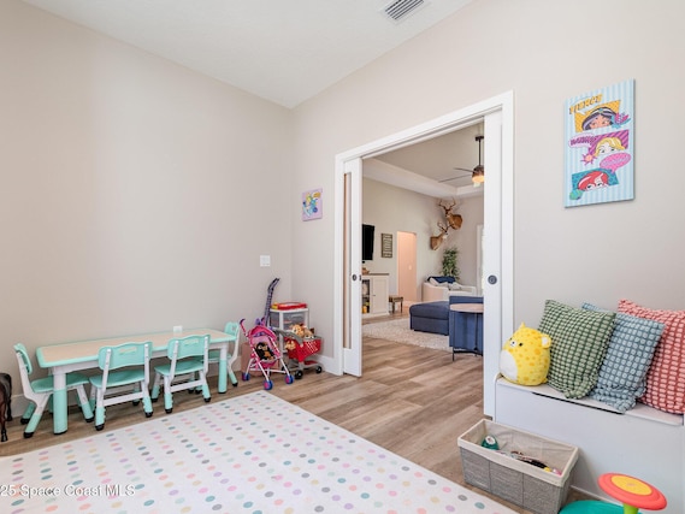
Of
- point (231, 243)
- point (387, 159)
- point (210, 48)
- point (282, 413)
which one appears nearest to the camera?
point (282, 413)

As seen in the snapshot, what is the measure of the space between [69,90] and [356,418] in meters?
3.38

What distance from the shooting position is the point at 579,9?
6.55 feet

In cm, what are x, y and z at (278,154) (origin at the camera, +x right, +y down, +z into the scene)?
(-74, -120, 415)

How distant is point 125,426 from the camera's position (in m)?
2.43

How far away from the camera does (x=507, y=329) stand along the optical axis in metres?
2.26

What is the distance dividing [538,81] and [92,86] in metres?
3.41

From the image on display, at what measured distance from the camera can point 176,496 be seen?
1664 millimetres

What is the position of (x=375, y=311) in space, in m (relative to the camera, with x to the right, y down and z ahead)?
(0.72, 1.17, 7.57)

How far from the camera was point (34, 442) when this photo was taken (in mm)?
2240

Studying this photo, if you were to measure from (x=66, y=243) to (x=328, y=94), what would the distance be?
2.75 m

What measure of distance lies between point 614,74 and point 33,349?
423 centimetres

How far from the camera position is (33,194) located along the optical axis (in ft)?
8.96

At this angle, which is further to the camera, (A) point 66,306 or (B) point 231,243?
(B) point 231,243

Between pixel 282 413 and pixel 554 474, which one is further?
pixel 282 413

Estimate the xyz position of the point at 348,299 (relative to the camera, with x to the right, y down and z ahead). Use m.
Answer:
(0.07, 0.43, 3.62)

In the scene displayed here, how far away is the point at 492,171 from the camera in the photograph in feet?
7.89

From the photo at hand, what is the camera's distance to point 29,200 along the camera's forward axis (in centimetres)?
271

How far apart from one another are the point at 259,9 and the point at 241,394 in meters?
3.06

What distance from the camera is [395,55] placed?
3.08 meters

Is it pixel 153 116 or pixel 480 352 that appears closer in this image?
pixel 153 116

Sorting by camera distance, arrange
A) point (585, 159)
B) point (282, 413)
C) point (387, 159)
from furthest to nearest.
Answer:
point (387, 159) > point (282, 413) > point (585, 159)

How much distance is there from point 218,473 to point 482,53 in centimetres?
311
